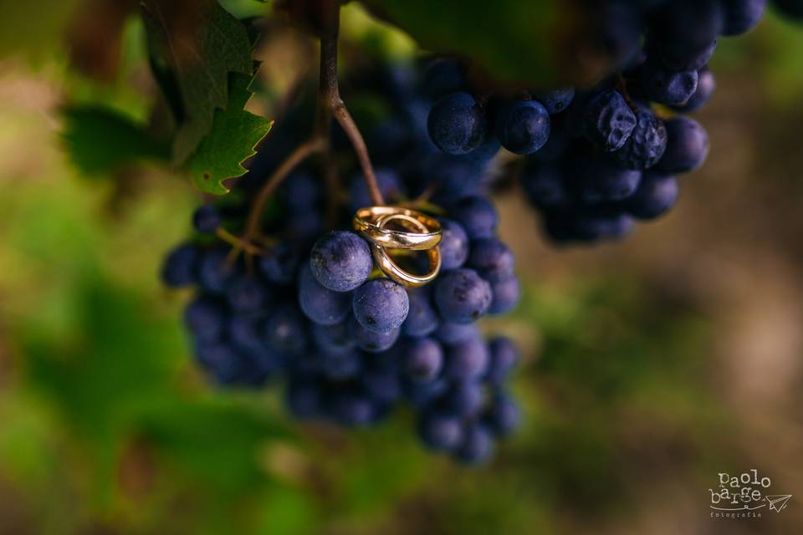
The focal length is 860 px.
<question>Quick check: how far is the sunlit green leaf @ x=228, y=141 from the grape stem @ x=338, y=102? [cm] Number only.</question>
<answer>2.8</answer>
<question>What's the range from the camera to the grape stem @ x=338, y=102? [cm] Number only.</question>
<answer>19.0</answer>
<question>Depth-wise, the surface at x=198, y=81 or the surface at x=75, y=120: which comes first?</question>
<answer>surface at x=198, y=81</answer>
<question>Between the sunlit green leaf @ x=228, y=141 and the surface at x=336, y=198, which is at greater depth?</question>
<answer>surface at x=336, y=198</answer>
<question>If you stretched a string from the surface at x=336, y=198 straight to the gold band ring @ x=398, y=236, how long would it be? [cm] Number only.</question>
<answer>4.0</answer>
